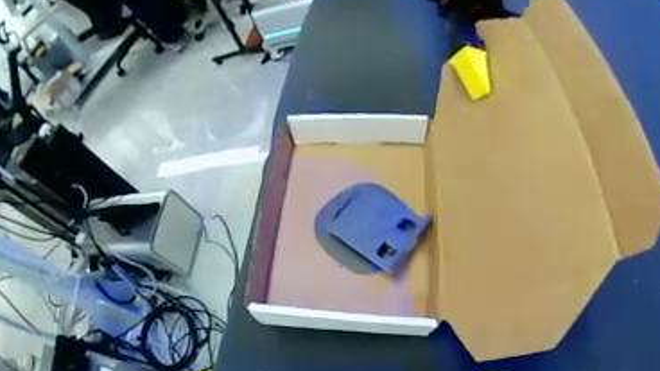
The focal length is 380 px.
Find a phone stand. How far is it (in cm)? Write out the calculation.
Location: (373, 223)
Edges: (343, 265), (393, 193)
Size in the image = sqrt((393 - 343)**2 + (265 - 193)**2) = 88 px
Actual size ~ 8.0 cm
Distance = focal length * actual size / size in the image = 380 * 8.0 / 88 = 34.5 cm
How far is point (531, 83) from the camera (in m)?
0.21
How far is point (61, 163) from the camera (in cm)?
115.8
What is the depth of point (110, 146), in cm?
190.4
